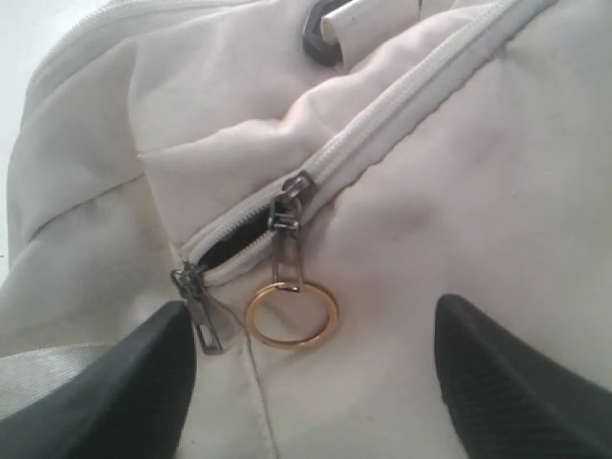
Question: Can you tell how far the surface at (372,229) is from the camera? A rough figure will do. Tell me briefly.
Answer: Looking through the camera, the surface at (372,229) is about 15 cm away.

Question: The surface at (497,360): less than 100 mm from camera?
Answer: yep

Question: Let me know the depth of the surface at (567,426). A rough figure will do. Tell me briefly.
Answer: The distance between the lens and the surface at (567,426) is 6 cm.

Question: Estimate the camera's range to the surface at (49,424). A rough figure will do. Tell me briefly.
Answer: In camera coordinates, the surface at (49,424) has a depth of 7 cm.

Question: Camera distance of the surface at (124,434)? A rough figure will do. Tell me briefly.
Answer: The depth of the surface at (124,434) is 7 cm.

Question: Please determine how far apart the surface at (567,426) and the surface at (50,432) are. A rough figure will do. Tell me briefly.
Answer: As the crow flies, the surface at (567,426) to the surface at (50,432) is 7 cm.

